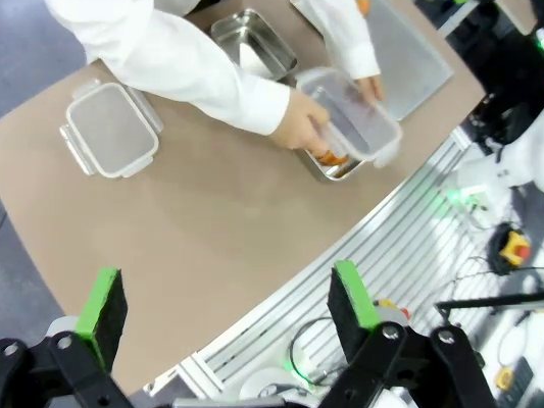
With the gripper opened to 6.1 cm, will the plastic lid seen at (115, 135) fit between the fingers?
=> nope
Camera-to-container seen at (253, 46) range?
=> I'd say 81 cm.
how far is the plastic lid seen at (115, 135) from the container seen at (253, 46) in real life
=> approx 37 cm
